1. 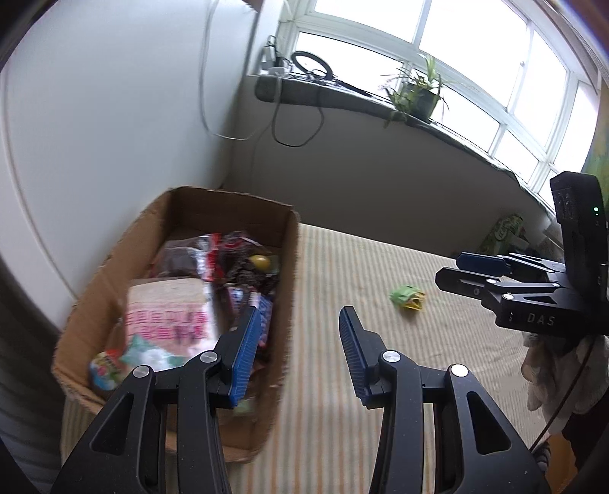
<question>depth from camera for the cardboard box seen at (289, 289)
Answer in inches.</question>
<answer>7.7</answer>
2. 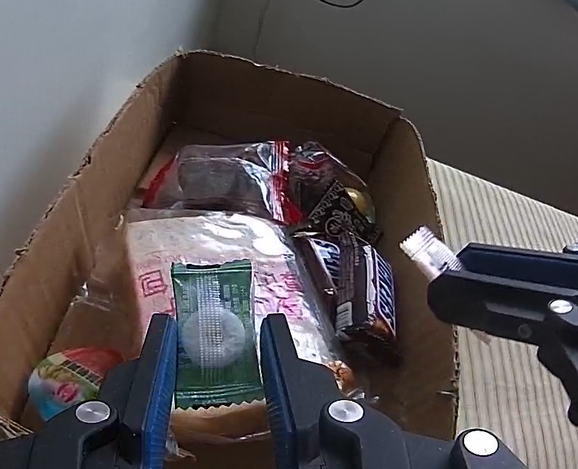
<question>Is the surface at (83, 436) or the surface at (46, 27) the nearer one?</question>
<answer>surface at (83, 436)</answer>
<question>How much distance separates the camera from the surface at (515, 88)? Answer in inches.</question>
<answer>27.7</answer>
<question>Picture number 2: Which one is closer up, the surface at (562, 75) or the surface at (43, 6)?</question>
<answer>surface at (43, 6)</answer>
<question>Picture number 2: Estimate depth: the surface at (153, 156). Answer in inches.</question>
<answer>10.9</answer>
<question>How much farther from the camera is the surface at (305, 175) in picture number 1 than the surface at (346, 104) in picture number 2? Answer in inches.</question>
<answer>15.5</answer>
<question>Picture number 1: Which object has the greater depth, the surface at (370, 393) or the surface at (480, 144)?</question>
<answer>surface at (480, 144)</answer>
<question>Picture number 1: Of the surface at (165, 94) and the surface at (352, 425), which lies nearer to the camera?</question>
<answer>surface at (352, 425)</answer>
